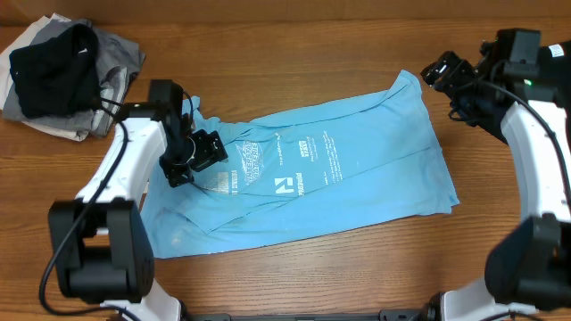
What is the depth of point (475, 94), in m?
0.67
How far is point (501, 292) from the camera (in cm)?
46.6
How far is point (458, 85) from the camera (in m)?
0.71
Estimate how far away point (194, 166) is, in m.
0.77
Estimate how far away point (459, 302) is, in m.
0.63
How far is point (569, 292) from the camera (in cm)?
45.0
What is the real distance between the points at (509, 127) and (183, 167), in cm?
54.7
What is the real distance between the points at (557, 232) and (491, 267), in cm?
10.3
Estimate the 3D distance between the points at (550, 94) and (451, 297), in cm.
34.2
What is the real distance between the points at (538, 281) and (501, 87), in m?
0.26
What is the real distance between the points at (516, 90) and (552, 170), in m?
0.13
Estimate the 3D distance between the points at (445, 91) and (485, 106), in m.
0.08
